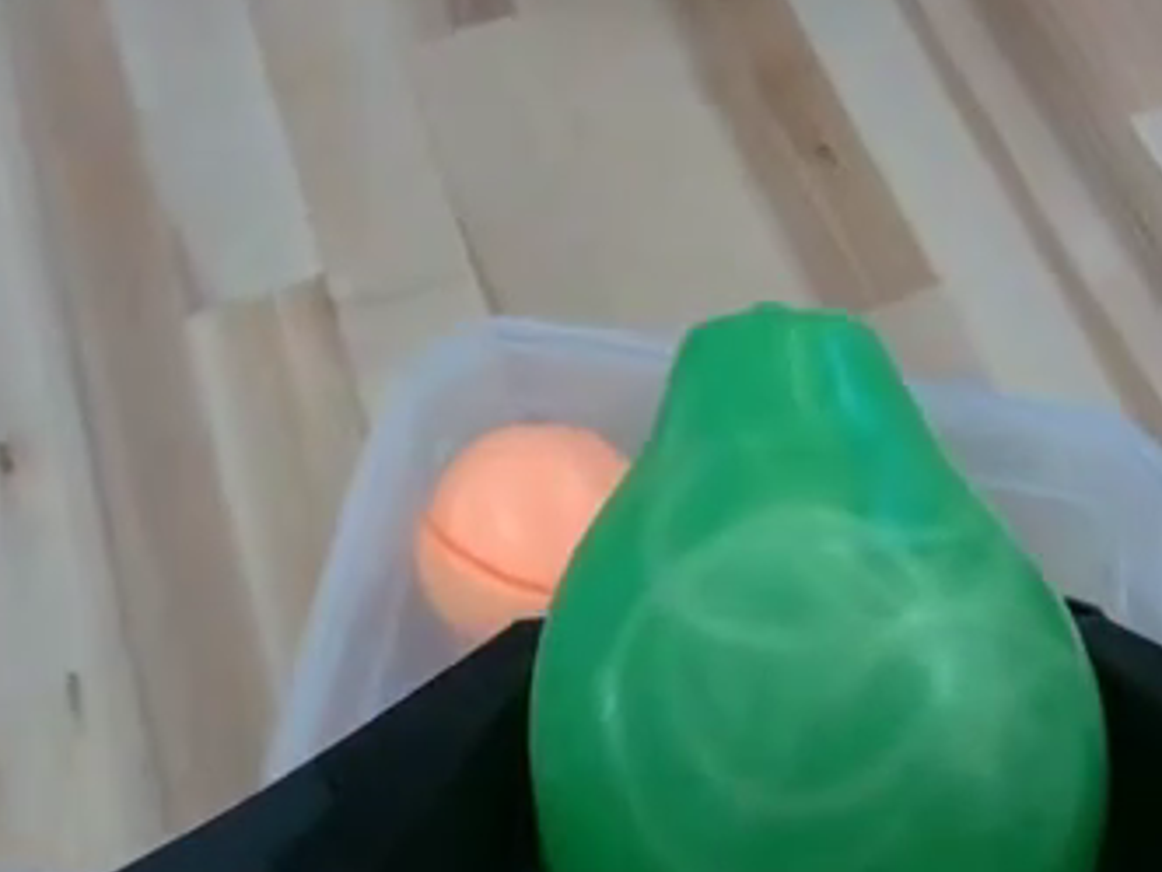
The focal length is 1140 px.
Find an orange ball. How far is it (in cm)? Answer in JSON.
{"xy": [519, 495], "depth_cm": 23.8}
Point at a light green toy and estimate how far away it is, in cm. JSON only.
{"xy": [824, 740], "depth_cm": 7.0}
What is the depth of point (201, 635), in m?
0.30
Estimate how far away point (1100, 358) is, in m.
0.34
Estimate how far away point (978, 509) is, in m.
0.08
